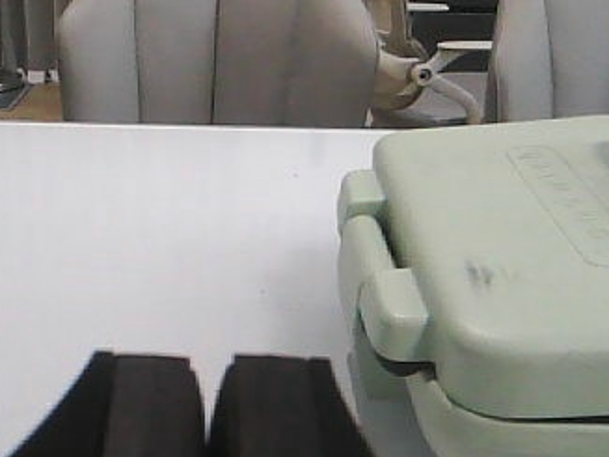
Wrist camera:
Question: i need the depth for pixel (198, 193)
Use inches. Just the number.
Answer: 30

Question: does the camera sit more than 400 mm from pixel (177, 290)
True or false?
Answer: true

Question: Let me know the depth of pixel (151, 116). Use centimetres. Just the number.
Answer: 148

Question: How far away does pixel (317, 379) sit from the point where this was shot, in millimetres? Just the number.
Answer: 109

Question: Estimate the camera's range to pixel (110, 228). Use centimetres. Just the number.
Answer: 68

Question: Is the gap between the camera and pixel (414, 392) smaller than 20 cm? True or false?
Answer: false

